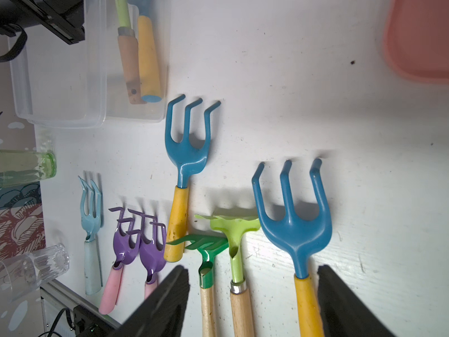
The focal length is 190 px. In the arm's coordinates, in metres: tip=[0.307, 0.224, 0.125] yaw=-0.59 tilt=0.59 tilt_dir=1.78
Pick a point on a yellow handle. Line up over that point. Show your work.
Yellow handle: pixel (310, 322)
Where the gripper would land: (294, 216)
Offset right in the image ≈ 0.017 m
Offset up in the image ≈ -0.096 m
Image right, in the arm's axes = (cos(yaw), sin(yaw)) = (cos(-0.59), sin(-0.59)) = (0.831, -0.556)
Image up, in the arm's axes = (-sin(yaw), cos(yaw)) = (0.556, 0.831)
Move = offset right * image right + offset up * image up = 0.017 * (0.831, -0.556) + (-0.096) * (0.556, 0.831) = (-0.039, -0.089) m
New position = tip + move = (0.307, 0.224) + (-0.039, -0.089) = (0.268, 0.135) m
Length of the move = sqrt((-0.039)^2 + (-0.089)^2) = 0.097 m
Lined up before the move (within 0.02 m)? 0.097 >= 0.02, so no
